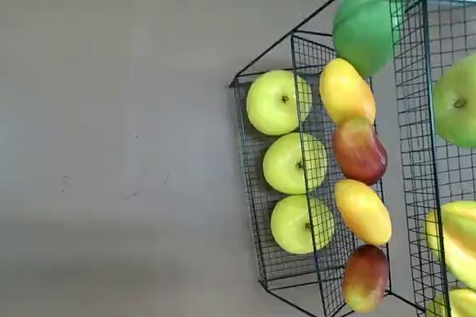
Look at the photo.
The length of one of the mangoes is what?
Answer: Around 0.114 m.
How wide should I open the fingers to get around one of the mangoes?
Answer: Around 0.058 m.
